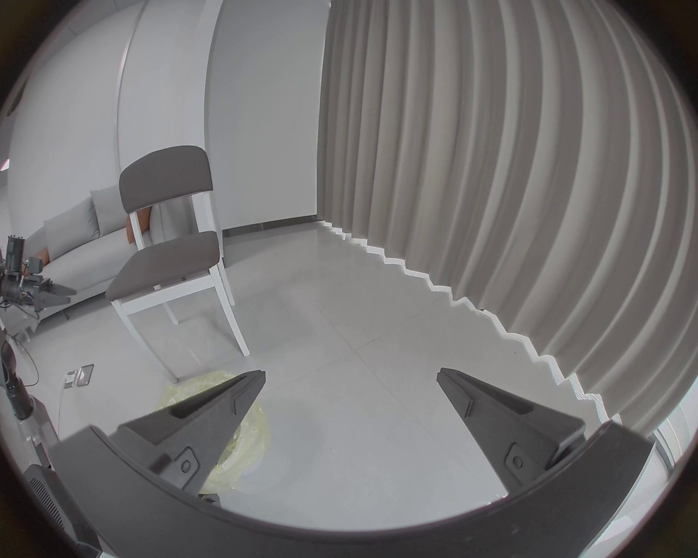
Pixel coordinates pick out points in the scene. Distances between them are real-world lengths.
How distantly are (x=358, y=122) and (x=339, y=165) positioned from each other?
1.492 feet

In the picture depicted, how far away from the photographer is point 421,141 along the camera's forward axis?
3.197 feet

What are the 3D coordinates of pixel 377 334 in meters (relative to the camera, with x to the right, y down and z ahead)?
(0.132, 0.252, 0.841)

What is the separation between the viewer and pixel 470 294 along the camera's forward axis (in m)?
1.021

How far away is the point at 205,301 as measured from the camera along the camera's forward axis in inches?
37.25

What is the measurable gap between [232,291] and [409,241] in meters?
1.194

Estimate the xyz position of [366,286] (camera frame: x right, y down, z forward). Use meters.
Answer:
(0.111, 0.040, 1.176)

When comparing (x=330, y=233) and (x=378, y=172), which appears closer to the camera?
(x=378, y=172)

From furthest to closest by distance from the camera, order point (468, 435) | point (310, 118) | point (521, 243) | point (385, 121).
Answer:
point (310, 118) → point (385, 121) → point (521, 243) → point (468, 435)

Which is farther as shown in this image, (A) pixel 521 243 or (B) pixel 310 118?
(B) pixel 310 118

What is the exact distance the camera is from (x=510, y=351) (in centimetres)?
73.5

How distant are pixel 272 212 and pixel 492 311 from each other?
217.9 cm

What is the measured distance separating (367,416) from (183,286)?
698 mm

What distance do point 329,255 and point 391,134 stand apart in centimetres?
103.6

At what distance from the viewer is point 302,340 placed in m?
0.793

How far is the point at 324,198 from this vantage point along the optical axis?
2.082m

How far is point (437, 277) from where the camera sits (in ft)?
3.717

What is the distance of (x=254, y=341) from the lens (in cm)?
76.0

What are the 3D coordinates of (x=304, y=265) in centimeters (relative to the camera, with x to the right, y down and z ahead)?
(-32.8, -10.2, 135.1)

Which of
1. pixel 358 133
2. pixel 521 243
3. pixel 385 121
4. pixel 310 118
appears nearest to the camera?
pixel 521 243

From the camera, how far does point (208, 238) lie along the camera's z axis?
1.942ft

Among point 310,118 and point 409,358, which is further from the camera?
point 310,118

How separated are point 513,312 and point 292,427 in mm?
1103
